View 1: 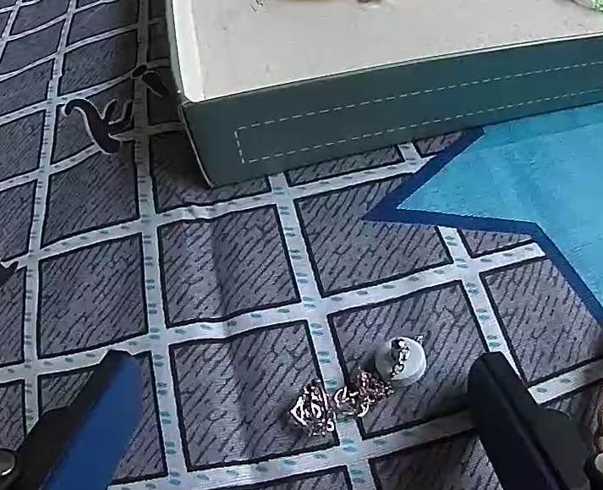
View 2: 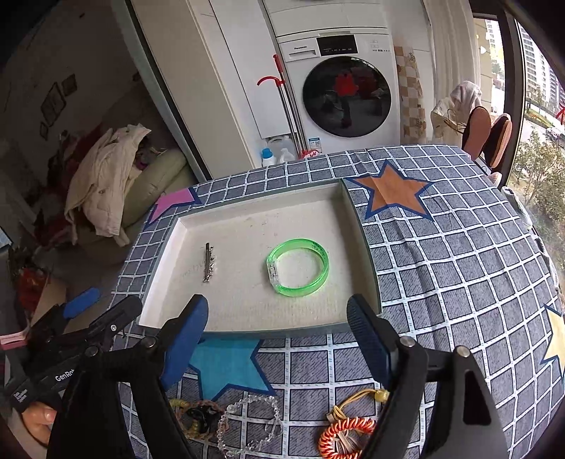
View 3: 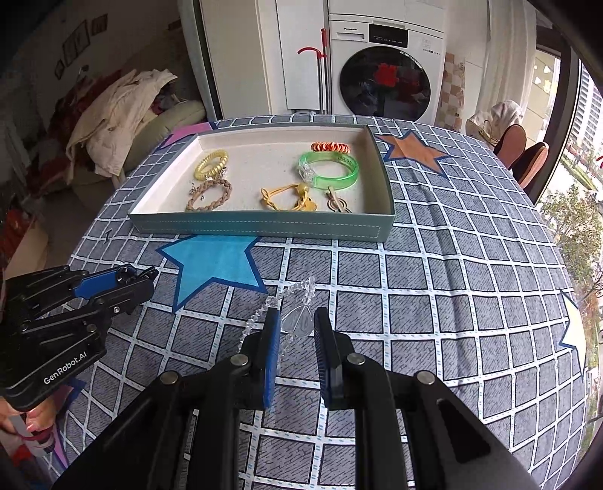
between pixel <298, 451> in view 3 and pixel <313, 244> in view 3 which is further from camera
pixel <313, 244> in view 3
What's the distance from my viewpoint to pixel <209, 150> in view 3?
36.1 cm
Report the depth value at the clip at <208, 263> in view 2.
30.1 cm
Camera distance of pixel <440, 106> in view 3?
91.2 cm
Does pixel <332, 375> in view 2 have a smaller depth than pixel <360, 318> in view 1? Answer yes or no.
no
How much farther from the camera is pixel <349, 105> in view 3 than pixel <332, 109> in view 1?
90.0 cm
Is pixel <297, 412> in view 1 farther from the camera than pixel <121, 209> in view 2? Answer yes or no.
no
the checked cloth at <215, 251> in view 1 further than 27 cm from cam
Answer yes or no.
no
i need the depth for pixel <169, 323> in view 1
13.8 cm
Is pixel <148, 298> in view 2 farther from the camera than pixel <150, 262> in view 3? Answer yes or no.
yes
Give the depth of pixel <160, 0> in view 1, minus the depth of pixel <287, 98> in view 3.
-89.5 cm
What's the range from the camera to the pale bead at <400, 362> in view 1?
11.9 cm
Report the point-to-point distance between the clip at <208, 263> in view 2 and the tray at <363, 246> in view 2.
21.0 cm
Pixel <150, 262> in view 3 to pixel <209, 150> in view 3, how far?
24.1 cm
